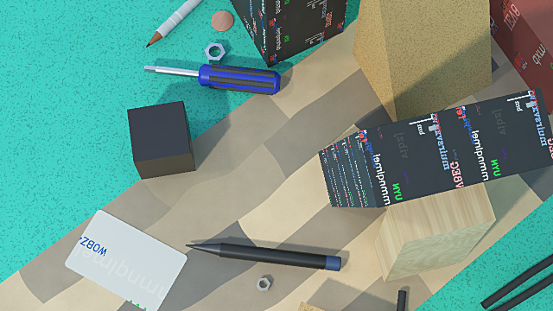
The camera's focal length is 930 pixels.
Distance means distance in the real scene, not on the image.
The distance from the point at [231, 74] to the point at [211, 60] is 3.2 cm.
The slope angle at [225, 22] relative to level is 0°.
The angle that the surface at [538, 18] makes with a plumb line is 90°.
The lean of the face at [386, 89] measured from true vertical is 0°.
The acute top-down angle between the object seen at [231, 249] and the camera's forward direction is 82°.
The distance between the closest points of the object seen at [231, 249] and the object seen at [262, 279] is 1.2 cm.
